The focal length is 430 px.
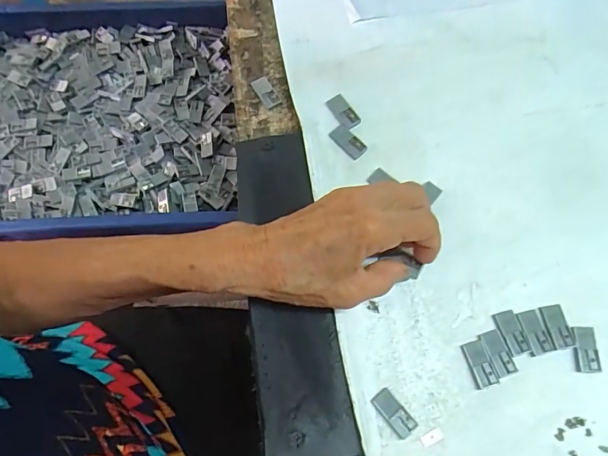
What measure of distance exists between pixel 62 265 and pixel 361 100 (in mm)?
232

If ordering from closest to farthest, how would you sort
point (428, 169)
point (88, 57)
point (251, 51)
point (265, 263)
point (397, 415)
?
point (265, 263) → point (397, 415) → point (428, 169) → point (251, 51) → point (88, 57)

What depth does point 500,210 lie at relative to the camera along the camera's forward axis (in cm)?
30.4

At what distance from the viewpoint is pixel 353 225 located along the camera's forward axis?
227 mm

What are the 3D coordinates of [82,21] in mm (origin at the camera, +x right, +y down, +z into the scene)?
(-273, -254, 527)

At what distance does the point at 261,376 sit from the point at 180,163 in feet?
0.88

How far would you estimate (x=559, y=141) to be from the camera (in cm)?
32.3

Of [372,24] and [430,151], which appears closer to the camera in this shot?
[430,151]

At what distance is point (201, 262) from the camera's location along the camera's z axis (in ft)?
0.77

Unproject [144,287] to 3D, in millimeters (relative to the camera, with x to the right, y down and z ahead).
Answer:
(-93, 34, 248)

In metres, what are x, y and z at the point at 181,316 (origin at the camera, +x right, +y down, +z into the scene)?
(-0.115, 0.083, 0.401)

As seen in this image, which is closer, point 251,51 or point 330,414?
point 330,414

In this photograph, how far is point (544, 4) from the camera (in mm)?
360

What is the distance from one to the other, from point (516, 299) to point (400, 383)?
0.313 ft

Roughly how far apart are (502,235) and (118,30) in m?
0.50

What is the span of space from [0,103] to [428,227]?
505 millimetres

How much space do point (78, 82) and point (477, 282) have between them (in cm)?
47.6

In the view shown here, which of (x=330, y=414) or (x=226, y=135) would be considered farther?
(x=226, y=135)

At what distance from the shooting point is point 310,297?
0.779 ft

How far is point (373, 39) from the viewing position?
34.6 centimetres

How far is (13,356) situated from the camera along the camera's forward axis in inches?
8.71

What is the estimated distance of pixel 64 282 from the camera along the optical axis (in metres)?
0.25

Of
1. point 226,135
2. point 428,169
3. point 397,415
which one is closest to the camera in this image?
point 397,415
